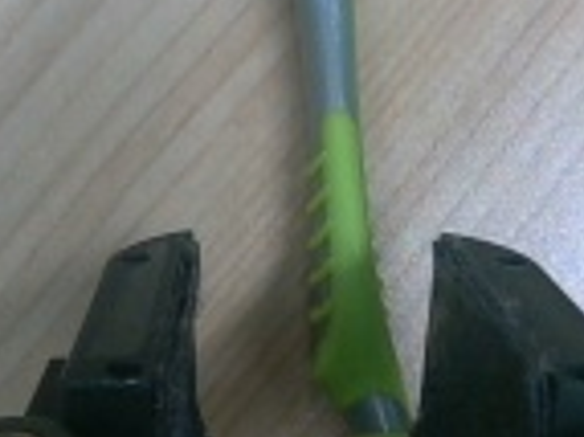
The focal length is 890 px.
Need depth of the point at (128, 112) from the camera.
Somewhere near 12.4cm.
What depth would a depth sensor at the camera report for the point at (67, 116)?
Its depth is about 12.3cm.
distance from camera to the point at (377, 38)?
12.8cm, roughly.
What distance separates the point at (46, 67) from the camera?
Around 12.4cm.
